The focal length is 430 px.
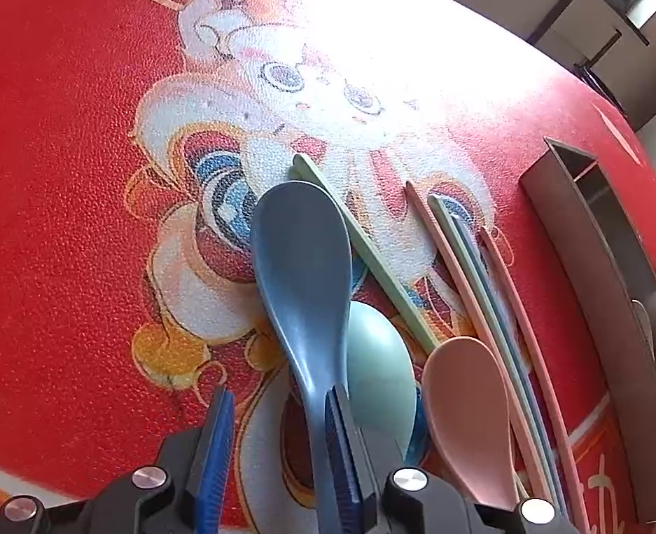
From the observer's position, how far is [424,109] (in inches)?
11.23

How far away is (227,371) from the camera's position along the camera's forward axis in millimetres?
140

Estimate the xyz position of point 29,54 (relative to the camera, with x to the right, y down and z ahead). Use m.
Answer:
(-0.152, -0.116, 0.167)

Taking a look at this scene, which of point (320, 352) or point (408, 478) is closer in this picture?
point (408, 478)

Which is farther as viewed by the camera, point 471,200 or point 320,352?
point 471,200

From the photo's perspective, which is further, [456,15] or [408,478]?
[456,15]

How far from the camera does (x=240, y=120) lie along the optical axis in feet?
0.66

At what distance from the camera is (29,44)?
16.9 centimetres

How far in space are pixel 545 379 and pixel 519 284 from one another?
0.06m

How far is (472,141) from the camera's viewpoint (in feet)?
0.96

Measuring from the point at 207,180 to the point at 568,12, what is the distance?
5.450 ft

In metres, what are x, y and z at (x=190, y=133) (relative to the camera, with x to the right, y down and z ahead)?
(-0.062, -0.062, 0.184)

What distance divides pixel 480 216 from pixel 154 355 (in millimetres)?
201

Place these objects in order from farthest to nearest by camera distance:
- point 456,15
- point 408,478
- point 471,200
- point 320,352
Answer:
point 456,15, point 471,200, point 320,352, point 408,478

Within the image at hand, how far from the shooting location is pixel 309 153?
0.21 m

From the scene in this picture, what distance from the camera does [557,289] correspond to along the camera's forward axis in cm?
25.6

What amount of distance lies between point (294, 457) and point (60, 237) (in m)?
0.12

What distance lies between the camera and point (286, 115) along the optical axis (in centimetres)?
21.7

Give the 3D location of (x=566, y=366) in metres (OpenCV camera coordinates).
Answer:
(0.144, 0.056, 0.225)

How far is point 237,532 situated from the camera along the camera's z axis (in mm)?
116

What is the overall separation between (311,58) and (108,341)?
0.22 meters

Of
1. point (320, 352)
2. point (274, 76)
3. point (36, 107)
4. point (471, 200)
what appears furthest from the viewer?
point (471, 200)

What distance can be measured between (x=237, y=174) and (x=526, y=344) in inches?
6.75
